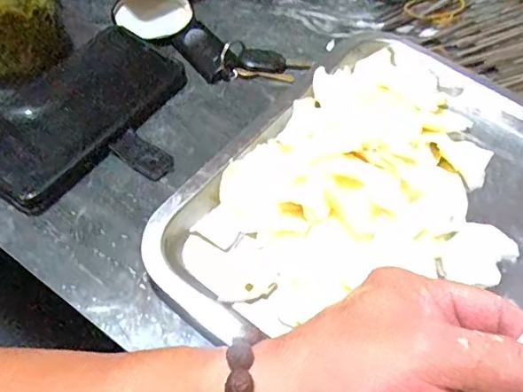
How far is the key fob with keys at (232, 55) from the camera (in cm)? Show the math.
Edges: (176, 35), (293, 81)
True span ≈ 10.2 cm
Apparent span = √((293 − 176)² + (81 − 35)²) = 126 px
Focal length ≈ 520 px
Distance = focal length × true span / apparent span = 520 × 10.2 / 126 = 42.1 cm
